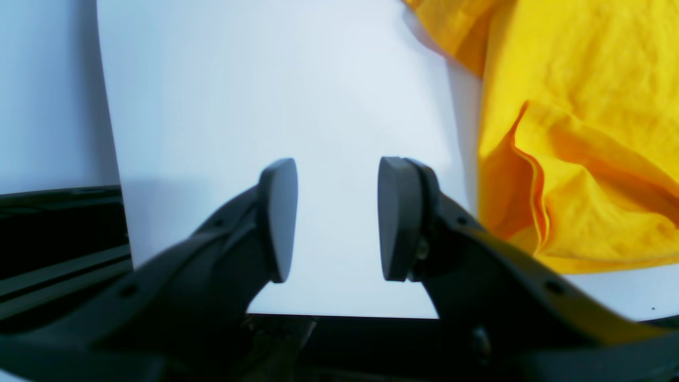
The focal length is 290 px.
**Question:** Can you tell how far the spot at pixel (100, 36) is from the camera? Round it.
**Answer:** Approximately 29 cm.

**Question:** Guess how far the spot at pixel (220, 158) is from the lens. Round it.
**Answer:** Maybe 29 cm.

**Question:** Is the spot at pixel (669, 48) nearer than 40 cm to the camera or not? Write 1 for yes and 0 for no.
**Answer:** 1

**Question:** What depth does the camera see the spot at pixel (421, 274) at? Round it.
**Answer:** Approximately 10 cm.

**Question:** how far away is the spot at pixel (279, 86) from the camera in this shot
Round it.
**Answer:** Its depth is about 27 cm.

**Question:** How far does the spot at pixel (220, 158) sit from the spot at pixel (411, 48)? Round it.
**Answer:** I'd say 20 cm.

